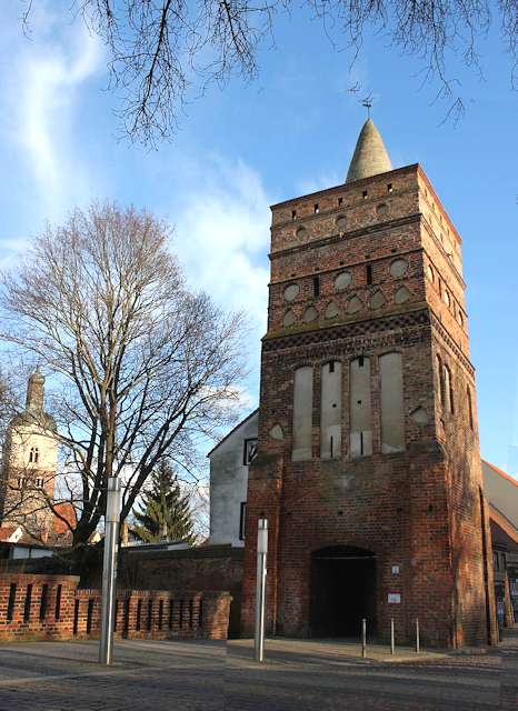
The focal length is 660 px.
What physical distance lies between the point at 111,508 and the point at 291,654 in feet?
18.0

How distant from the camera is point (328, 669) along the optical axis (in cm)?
1042

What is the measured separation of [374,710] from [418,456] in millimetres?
10938

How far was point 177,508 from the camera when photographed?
43.9 metres

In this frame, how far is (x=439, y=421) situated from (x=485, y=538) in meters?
4.47

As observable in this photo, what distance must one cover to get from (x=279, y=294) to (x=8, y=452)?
32.7ft

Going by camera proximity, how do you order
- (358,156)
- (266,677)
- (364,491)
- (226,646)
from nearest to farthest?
(266,677)
(226,646)
(364,491)
(358,156)

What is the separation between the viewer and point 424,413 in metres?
17.4

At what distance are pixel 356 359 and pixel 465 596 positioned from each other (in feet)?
22.5

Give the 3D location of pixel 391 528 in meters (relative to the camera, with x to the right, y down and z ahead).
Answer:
(3.33, 4.33, 16.67)

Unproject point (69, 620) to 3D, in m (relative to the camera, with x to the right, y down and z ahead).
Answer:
(-3.53, 4.93, 12.37)

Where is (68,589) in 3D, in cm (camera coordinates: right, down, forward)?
(-358, 440, 1249)

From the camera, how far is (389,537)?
1661 cm

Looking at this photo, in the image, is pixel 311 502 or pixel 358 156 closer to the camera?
pixel 311 502

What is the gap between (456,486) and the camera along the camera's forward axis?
17.5m

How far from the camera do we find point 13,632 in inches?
447

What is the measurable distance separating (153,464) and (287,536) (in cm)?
449

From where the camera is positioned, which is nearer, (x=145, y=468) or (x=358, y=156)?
(x=145, y=468)

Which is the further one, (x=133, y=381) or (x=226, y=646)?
(x=133, y=381)

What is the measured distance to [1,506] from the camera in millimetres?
21219

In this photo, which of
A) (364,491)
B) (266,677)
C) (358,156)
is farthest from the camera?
(358,156)

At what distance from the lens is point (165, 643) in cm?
1269

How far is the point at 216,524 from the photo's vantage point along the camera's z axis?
26312 mm
